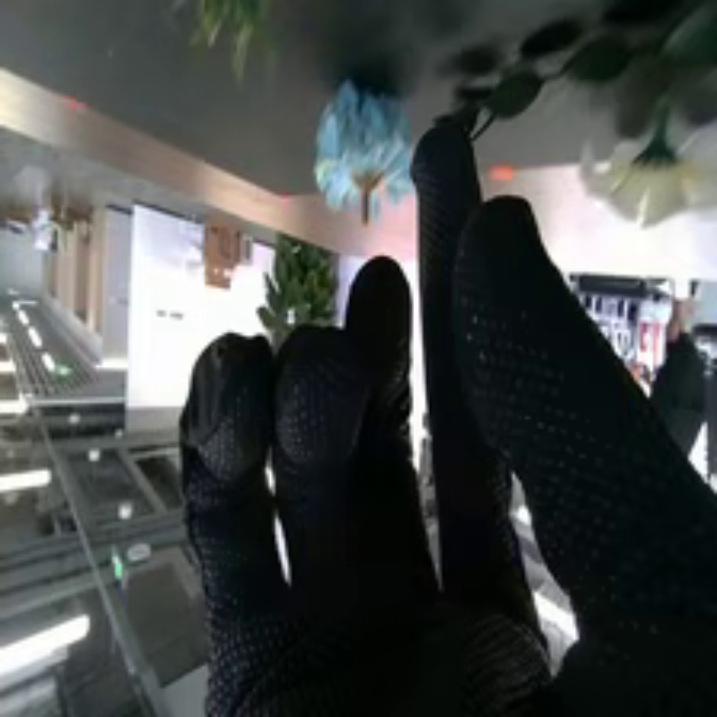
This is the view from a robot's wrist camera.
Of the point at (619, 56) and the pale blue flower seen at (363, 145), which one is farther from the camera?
the pale blue flower seen at (363, 145)

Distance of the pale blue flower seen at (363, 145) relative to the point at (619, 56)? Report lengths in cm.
around 8.7 cm

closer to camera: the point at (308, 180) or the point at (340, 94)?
the point at (340, 94)

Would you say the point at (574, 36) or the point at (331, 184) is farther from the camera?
the point at (331, 184)

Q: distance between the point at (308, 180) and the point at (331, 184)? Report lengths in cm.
around 11.6 cm

